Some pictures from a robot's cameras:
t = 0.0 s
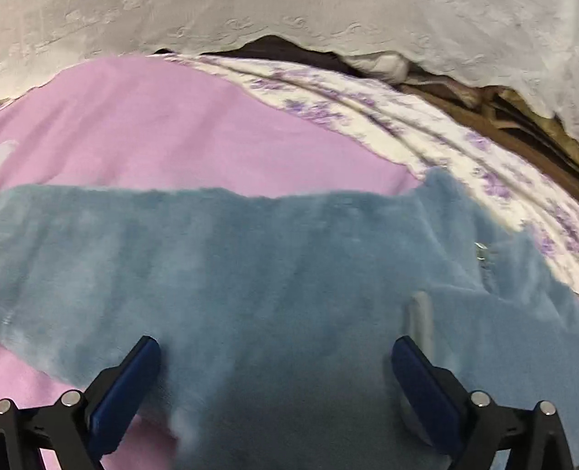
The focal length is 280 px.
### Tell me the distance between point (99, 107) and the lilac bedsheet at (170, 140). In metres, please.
0.148 metres

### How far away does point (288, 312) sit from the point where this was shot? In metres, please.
0.132 metres

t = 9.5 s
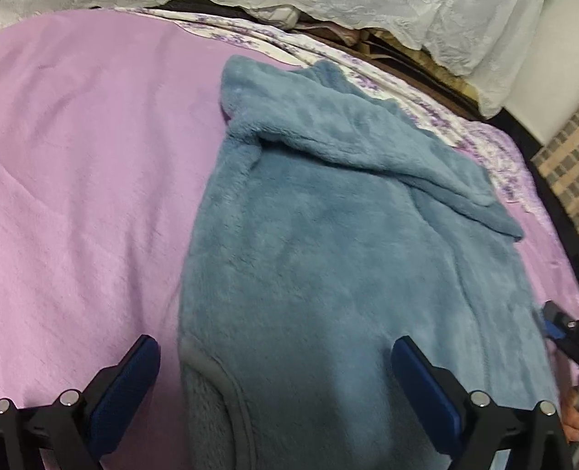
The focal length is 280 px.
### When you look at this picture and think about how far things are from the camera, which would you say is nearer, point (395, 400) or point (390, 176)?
Point (395, 400)

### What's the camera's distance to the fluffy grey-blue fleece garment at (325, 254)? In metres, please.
0.141 metres

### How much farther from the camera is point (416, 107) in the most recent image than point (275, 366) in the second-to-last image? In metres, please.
0.325 metres

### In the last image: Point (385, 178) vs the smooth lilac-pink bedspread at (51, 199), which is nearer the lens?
The smooth lilac-pink bedspread at (51, 199)

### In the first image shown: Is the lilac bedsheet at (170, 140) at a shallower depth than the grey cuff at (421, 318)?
No

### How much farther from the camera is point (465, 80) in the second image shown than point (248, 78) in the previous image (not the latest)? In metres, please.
0.291 metres

